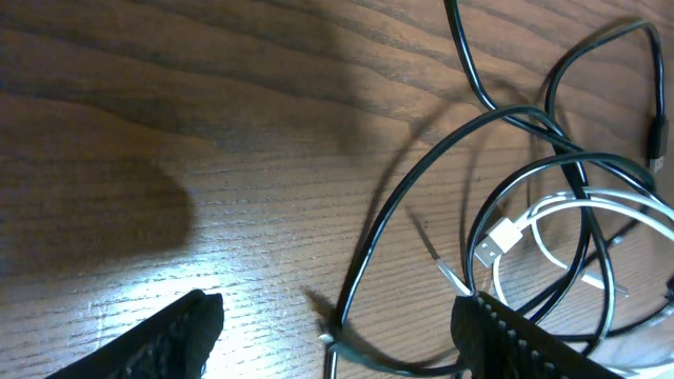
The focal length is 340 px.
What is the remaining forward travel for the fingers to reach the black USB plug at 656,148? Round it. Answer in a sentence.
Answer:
The black USB plug at 656,148 lies ahead of the gripper tips, along the gripper axis, by 7 inches.
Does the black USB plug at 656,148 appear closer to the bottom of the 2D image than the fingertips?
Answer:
No.
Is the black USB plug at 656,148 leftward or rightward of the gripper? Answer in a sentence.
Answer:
The side of the gripper that the black USB plug at 656,148 is on is the right.
